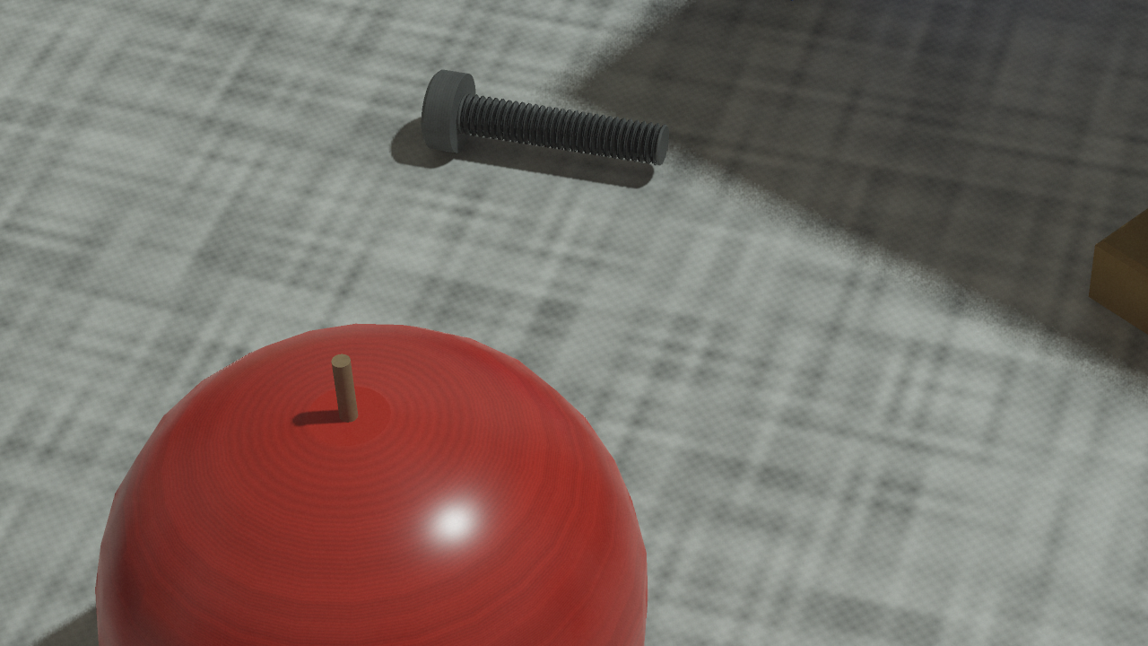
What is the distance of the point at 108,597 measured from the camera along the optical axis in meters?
0.359

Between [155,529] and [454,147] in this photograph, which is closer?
[155,529]

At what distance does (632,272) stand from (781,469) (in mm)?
55

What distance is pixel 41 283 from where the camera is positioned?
0.482 m

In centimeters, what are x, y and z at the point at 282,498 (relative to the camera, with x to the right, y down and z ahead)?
(-3.8, 2.3, 34.4)

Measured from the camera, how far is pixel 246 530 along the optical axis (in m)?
0.344

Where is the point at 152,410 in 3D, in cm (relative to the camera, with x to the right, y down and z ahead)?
(-7.3, 1.5, 45.7)

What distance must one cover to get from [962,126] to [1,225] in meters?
0.182

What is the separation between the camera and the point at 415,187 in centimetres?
49.7

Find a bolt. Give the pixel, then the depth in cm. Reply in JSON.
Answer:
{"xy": [531, 124], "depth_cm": 49.4}

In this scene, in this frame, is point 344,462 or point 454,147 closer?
point 344,462

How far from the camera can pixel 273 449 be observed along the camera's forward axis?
0.349m

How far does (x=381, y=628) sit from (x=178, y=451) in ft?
0.133

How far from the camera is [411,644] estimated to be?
0.339 meters

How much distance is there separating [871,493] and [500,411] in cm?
9.9

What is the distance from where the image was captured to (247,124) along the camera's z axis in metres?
0.513

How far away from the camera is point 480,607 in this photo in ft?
1.121

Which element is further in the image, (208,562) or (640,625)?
(640,625)
